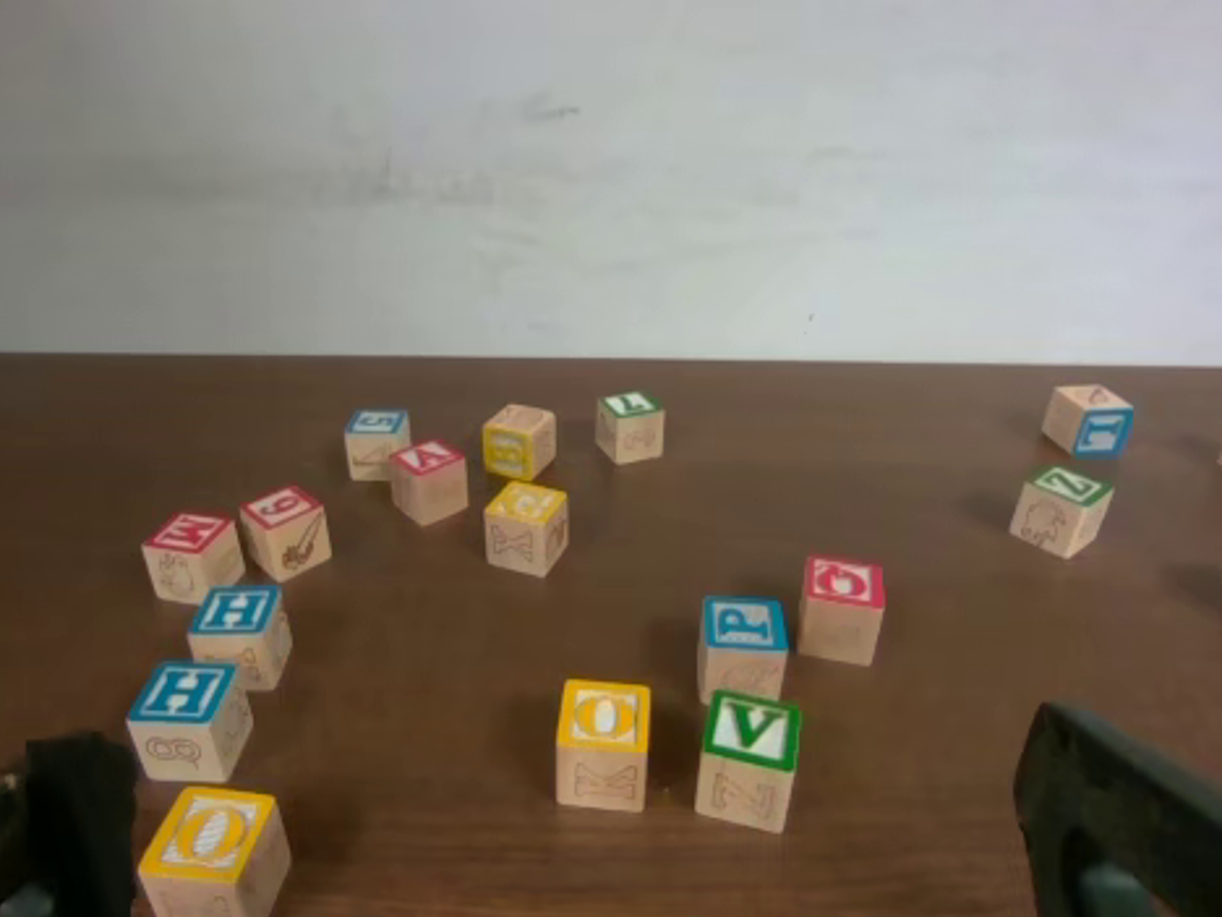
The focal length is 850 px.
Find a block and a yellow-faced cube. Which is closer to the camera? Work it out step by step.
Block: at (604, 709), depth ≈ 29.1 cm
Yellow-faced cube: at (528, 513), depth ≈ 39.6 cm
Compare the depths: 29.1 < 39.6
Answer: block
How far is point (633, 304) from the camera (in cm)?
60.5
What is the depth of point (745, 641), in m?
0.317
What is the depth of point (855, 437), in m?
0.521
